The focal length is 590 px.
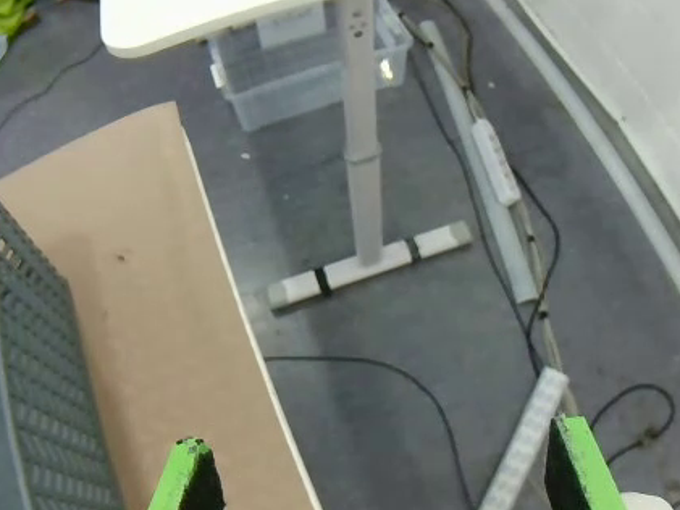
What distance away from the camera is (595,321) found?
127.5 cm

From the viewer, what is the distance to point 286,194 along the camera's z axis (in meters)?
1.513

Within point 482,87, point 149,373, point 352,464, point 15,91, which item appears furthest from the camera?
point 15,91

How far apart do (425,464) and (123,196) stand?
939mm

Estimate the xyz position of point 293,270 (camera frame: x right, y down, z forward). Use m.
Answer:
(-0.113, 0.036, 1.411)

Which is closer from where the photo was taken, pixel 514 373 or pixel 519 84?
pixel 514 373

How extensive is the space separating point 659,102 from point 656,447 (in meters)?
0.816

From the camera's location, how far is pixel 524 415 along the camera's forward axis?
46.24 inches

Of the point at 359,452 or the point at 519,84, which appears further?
the point at 519,84

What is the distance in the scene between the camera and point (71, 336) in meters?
0.377

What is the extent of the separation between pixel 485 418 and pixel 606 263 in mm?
499

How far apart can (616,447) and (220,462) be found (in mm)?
1075

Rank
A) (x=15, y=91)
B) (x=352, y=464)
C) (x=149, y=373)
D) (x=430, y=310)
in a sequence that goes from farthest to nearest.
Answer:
1. (x=15, y=91)
2. (x=430, y=310)
3. (x=352, y=464)
4. (x=149, y=373)

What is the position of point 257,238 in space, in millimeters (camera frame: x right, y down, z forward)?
(-206, -44, 1462)

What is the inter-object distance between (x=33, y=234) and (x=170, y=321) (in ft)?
0.521

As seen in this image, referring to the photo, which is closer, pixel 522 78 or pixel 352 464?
pixel 352 464

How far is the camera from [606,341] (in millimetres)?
1250

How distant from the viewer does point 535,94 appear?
1.607 meters

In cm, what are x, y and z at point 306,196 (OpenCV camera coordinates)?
(-8.8, -15.2, 150.8)

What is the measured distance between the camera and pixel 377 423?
4.013ft

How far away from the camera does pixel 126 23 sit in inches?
22.19

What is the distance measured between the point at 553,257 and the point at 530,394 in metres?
0.351

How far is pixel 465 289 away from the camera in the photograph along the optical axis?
4.419 ft
